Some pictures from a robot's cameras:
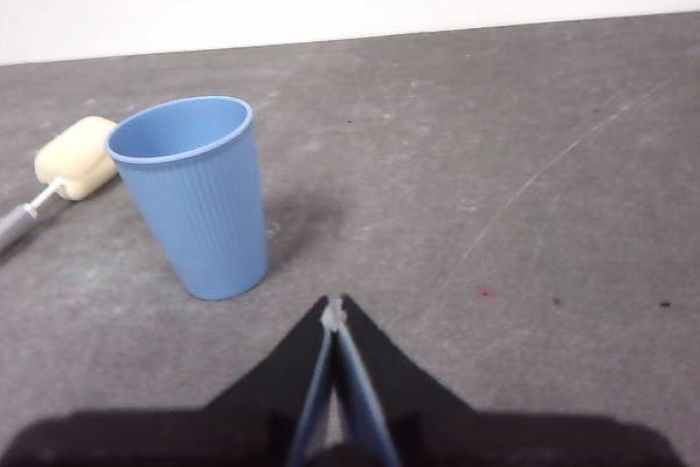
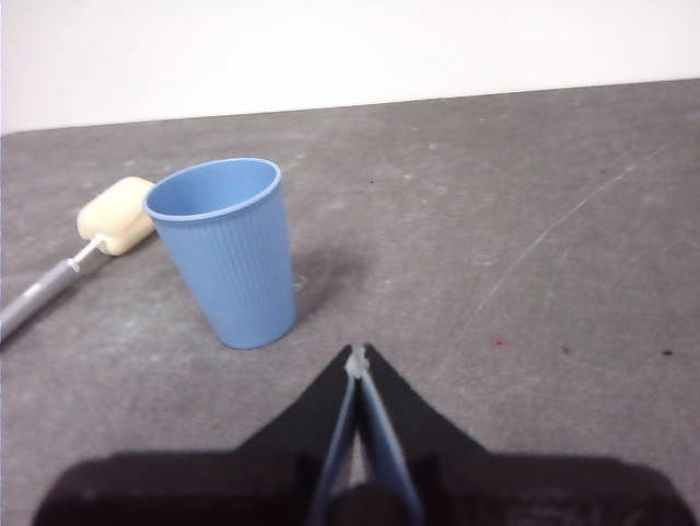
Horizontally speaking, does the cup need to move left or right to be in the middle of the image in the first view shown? Right.
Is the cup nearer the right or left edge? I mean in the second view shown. Left.
